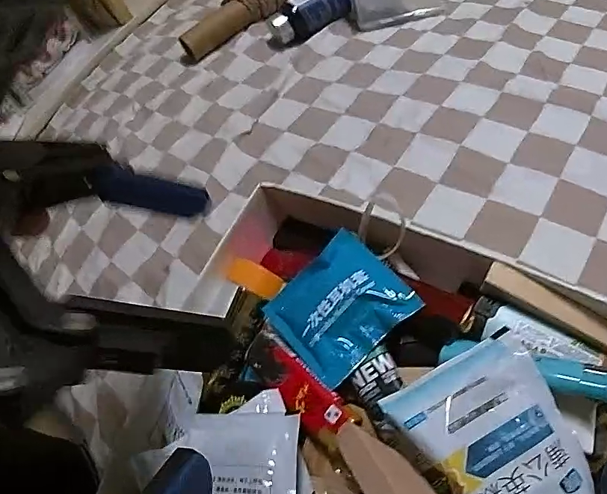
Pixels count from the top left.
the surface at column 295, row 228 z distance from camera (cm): 32.4
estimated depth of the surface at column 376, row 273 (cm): 23.1
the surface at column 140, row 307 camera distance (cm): 12.4
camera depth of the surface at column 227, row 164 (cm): 41.3
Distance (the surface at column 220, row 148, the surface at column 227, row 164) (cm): 2.6
